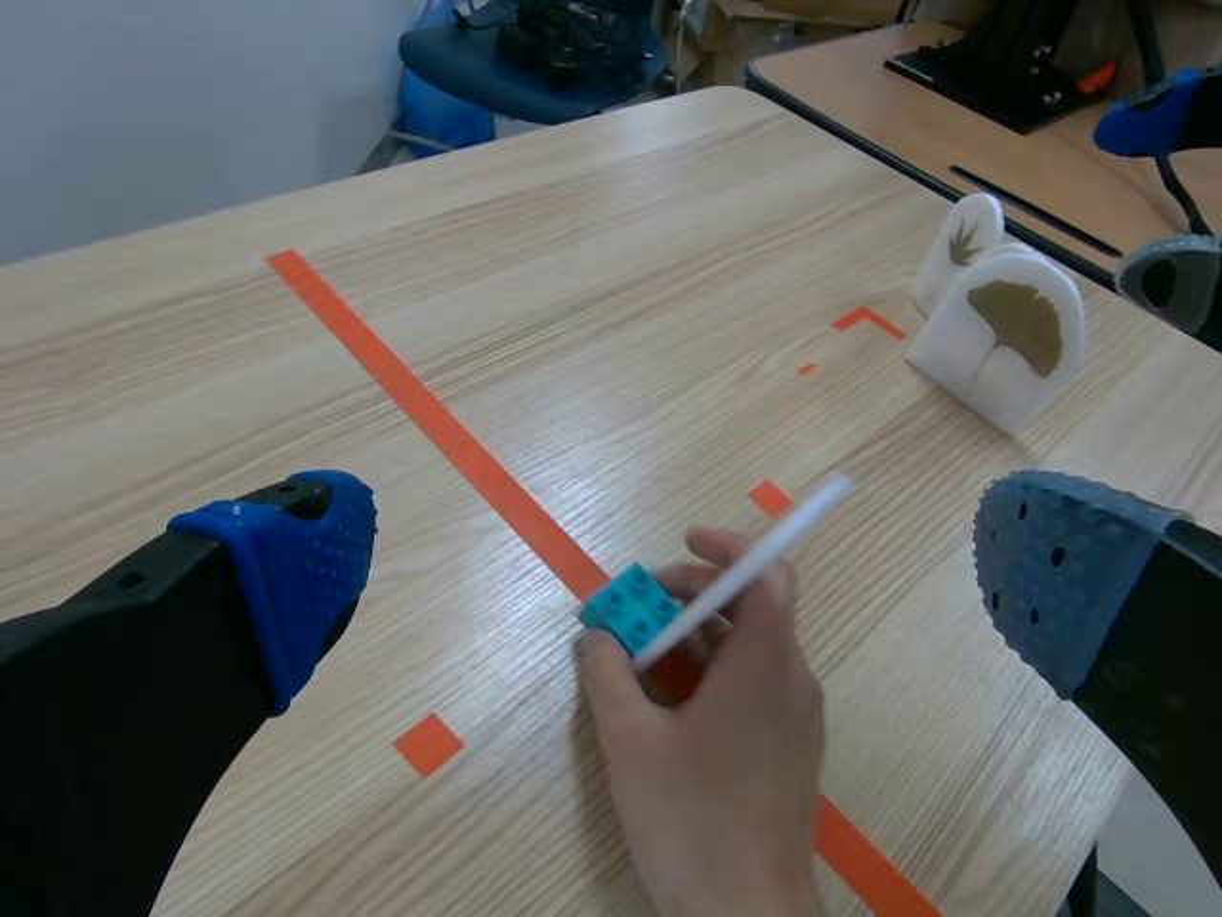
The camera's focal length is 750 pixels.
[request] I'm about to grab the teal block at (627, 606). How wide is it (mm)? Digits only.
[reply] 30
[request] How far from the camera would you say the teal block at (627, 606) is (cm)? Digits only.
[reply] 32.1
